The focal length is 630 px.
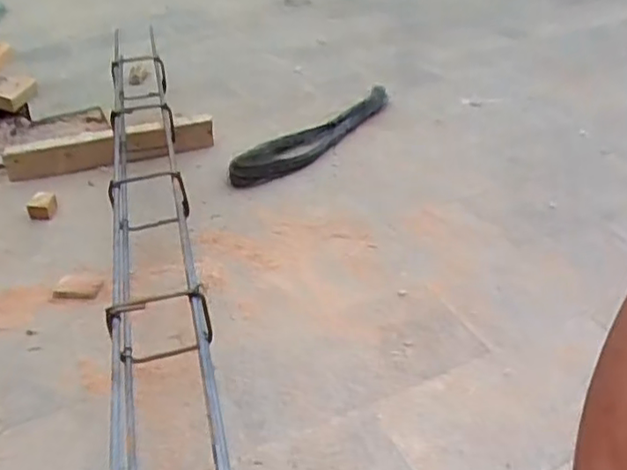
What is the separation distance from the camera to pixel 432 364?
716mm

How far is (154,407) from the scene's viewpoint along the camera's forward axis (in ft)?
2.24

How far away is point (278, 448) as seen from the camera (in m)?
0.64

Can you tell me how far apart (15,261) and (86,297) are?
17.3cm

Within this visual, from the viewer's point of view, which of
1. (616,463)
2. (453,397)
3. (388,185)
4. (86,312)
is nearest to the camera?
(616,463)

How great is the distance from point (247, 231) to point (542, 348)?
1.492ft

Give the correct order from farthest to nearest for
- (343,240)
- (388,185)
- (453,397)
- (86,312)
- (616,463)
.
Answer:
1. (388,185)
2. (343,240)
3. (86,312)
4. (453,397)
5. (616,463)

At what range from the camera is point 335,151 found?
1.14 meters

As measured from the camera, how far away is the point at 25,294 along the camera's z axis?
866mm

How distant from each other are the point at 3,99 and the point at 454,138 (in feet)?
3.31

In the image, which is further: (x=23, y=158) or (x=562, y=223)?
(x=23, y=158)

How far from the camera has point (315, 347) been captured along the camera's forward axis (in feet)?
2.47

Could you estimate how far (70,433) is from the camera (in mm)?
666

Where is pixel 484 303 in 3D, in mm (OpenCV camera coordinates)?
(214, 85, 787)

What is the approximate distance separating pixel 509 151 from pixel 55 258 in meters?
0.76

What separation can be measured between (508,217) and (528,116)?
0.988 feet

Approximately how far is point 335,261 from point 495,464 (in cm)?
37.1

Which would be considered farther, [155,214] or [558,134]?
[558,134]

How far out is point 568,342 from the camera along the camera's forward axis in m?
0.72

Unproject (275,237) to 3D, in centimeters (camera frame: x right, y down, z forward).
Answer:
(-5.7, 0.3, 94.2)

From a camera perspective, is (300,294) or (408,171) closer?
(300,294)

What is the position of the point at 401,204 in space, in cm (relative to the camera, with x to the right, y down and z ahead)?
(14.0, -4.8, 100.5)

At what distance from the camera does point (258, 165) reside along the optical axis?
104.5 centimetres
